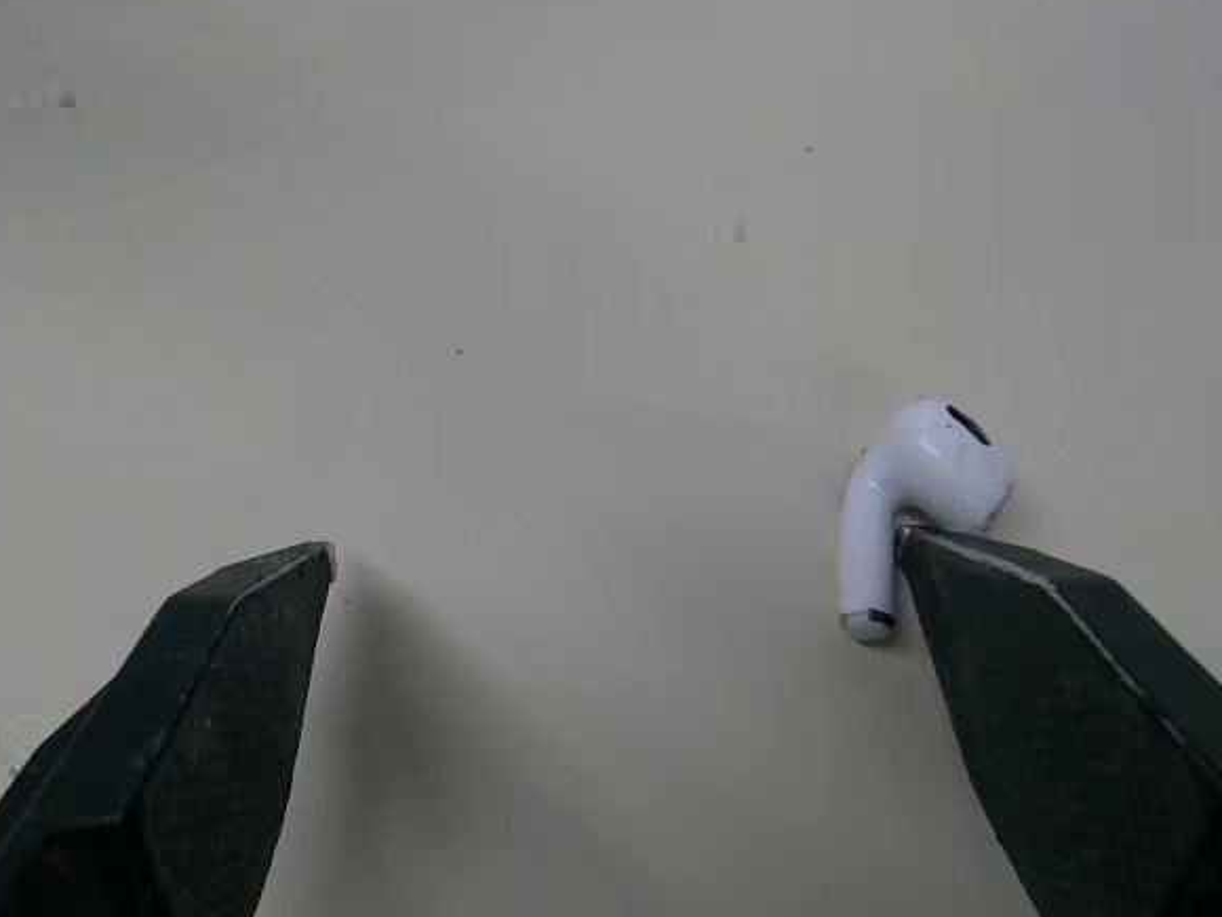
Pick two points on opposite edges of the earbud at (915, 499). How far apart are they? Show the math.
Real span ~ 2.5 cm
Edge pixels: (839, 581), (980, 430)
Apparent span = sqrt((980 - 839)**2 + (581 - 430)**2) = 207 px
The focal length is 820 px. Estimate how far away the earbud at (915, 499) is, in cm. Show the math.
Distance = focal length * real span / apparent span = 820 * 2.5 / 207 = 9.9 cm
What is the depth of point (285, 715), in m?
0.08
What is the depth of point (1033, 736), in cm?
7.3
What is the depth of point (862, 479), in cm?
10.1
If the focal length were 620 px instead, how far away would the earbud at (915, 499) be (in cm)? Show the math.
Distance = focal length * real span / apparent span = 620 * 2.5 / 207 = 7.5 cm
